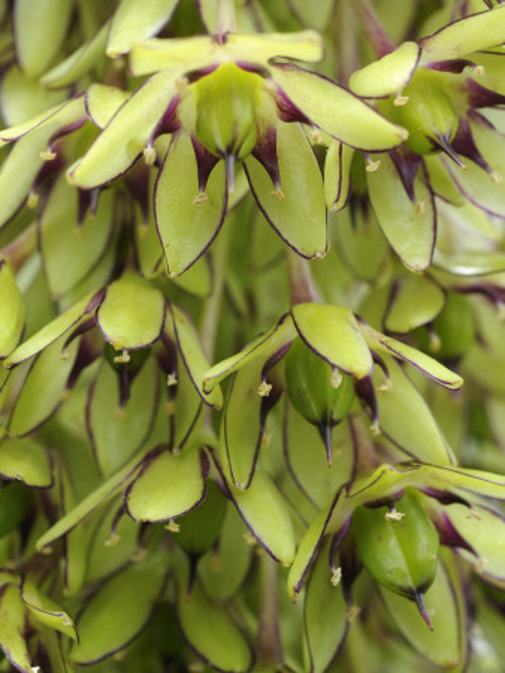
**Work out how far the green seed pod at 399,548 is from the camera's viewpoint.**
0.150 m

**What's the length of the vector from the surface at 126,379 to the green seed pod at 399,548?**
0.031 m

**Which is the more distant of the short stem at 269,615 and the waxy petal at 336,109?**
the short stem

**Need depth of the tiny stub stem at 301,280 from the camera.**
0.159 m

